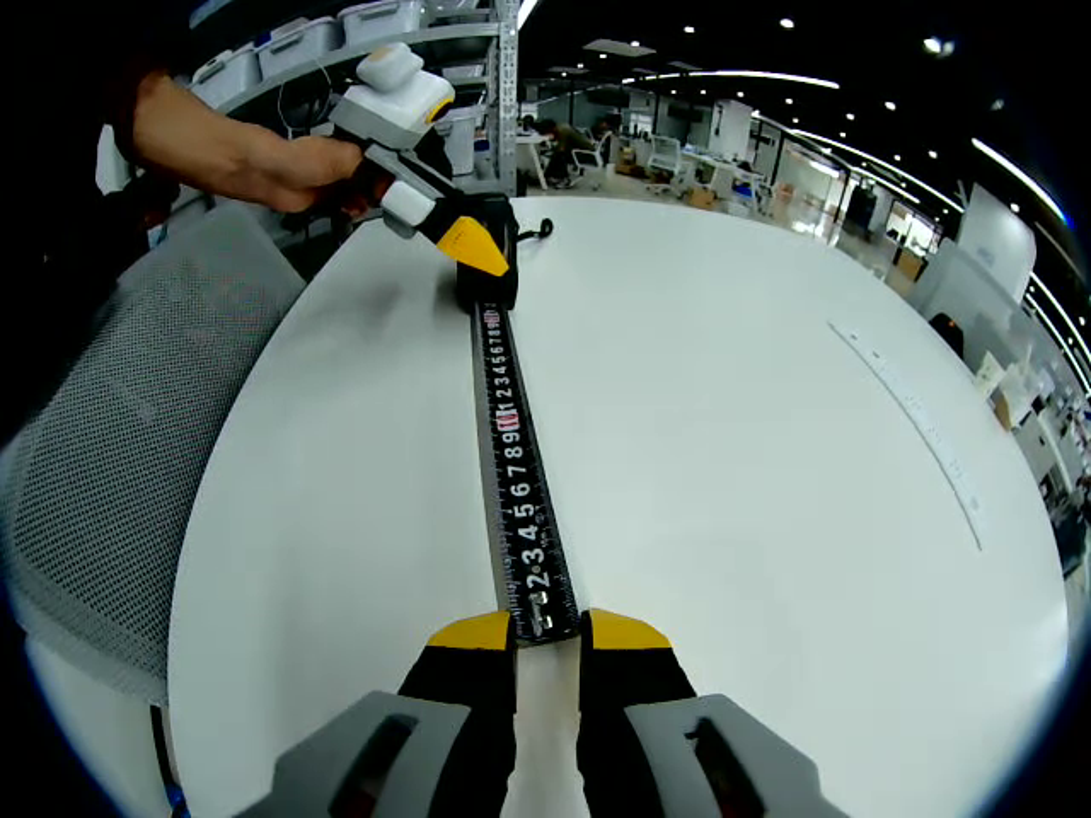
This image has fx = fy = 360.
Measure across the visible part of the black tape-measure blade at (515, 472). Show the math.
Actual span ≈ 2.7 cm
Endpoints: (483, 480), (541, 466)
Span in pixels = sqrt((541 - 483)^2 + (480 - 466)^2) = 60 px
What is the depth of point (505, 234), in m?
0.23
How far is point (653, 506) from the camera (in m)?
0.16
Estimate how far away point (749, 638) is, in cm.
11.9
